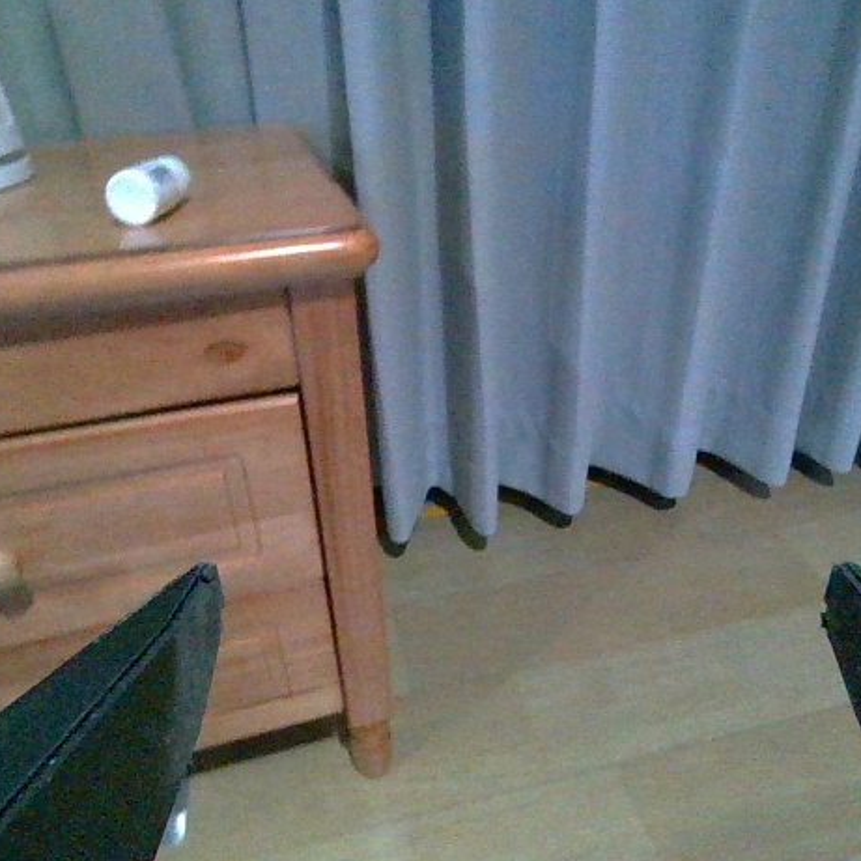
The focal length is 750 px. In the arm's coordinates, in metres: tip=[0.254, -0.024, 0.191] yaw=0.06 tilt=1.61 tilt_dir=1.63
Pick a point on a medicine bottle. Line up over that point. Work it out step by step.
Medicine bottle: pixel (150, 189)
Spot straight below the gripper: below the image
Gap right in the image ≈ -0.184 m
Gap up in the image ≈ 0.356 m
Image right, in the arm's axes = (cos(yaw), sin(yaw)) = (cos(0.06), sin(0.06)) = (0.998, 0.060)
Image up, in the arm's axes = (-sin(yaw), cos(yaw)) = (-0.060, 0.998)
Move = gap right * image right + gap up * image up = -0.184 * (0.998, 0.060) + 0.356 * (-0.060, 0.998) = (-0.205, 0.344) m
New position = tip + move = (0.254, -0.024) + (-0.205, 0.344) = (0.049, 0.320) m
Length of the move = sqrt((-0.205)^2 + 0.344^2) = 0.400 m
Lined up to begin with (within 0.02 m)? 0.400 >= 0.02, so no
